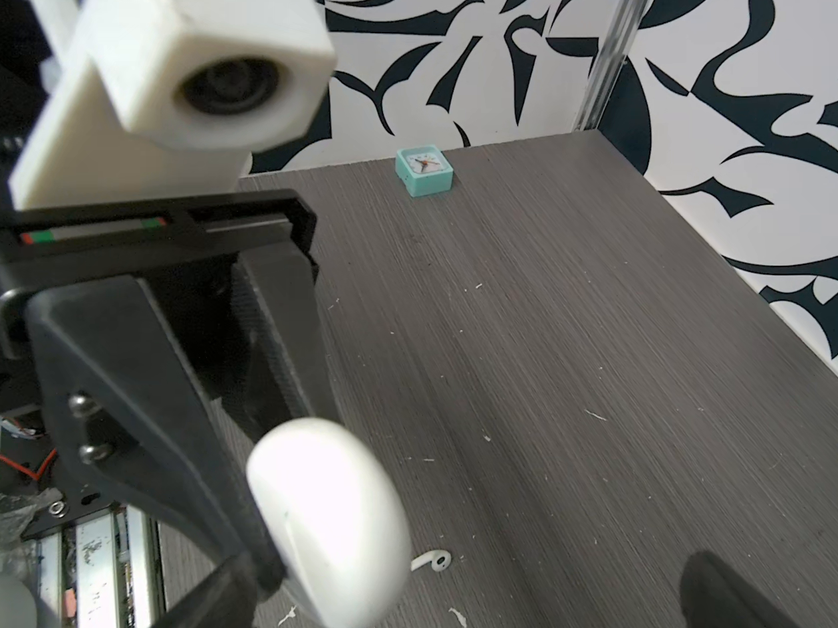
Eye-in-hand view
<question>Across and up/down, how far is the case from where the TCP is pointing (metres)? Just the number. Positive means right and up.</question>
<answer>(-0.029, 0.008)</answer>
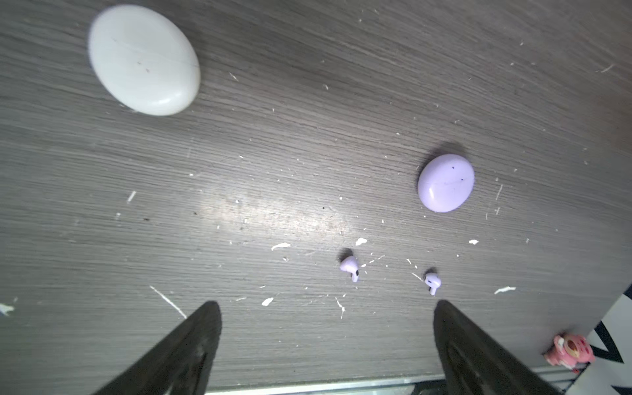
<question>Across and up/down, how far is the white charging case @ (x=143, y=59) from where the TCP is pointing (metres)? Just the number. Use signs: + is right and up.</question>
<answer>(-0.093, 0.092)</answer>
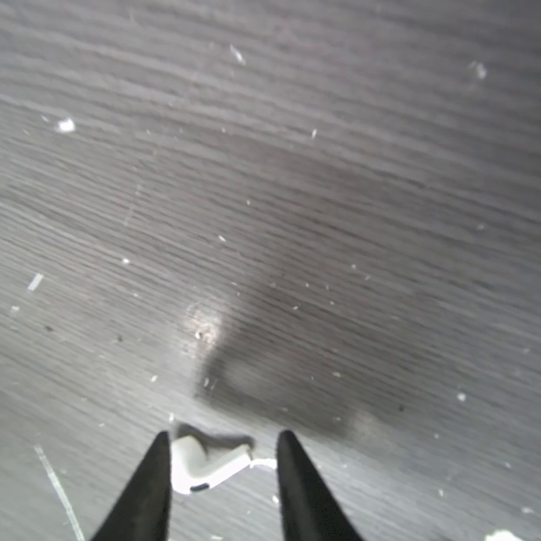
<question>Across and up/down, how far is the end earbud @ (x=194, y=462) from where the TCP is pointing (metres)? Just the number. Positive means right and up.</question>
<answer>(-0.011, -0.022)</answer>
